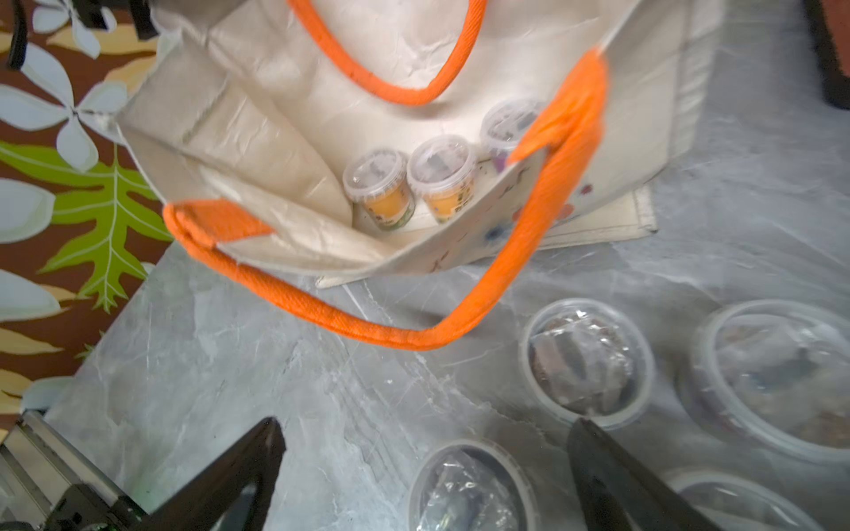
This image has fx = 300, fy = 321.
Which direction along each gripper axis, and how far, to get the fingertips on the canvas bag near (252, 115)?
12.4 cm left, 8.2 cm up, 17.2 cm forward
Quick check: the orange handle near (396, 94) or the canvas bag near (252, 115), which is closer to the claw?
the canvas bag
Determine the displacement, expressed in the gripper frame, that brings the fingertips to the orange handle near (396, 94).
2.8 cm left, 9.6 cm up, 26.8 cm forward
